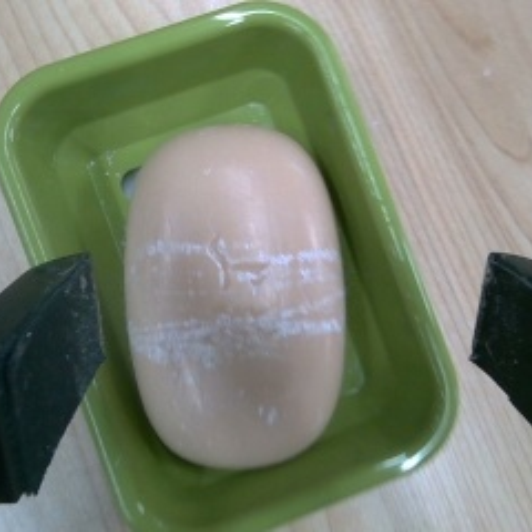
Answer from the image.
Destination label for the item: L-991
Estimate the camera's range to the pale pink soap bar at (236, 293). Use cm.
11.2
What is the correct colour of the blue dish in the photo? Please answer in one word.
Green
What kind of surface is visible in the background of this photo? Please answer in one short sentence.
The background is a light surface with a wood-grain pattern.
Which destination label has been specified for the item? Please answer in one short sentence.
The specified destination label is L-991.
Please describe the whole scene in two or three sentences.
A smooth, rounded, peach-coloured object resembling a bar of soap rests in a green dish with rounded corners, and whitish marks run across its top. The dish sits on a light wood-grain surface. Dark gripper fingers are visible at the left and right edges of the view.
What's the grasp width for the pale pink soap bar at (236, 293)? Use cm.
5.4
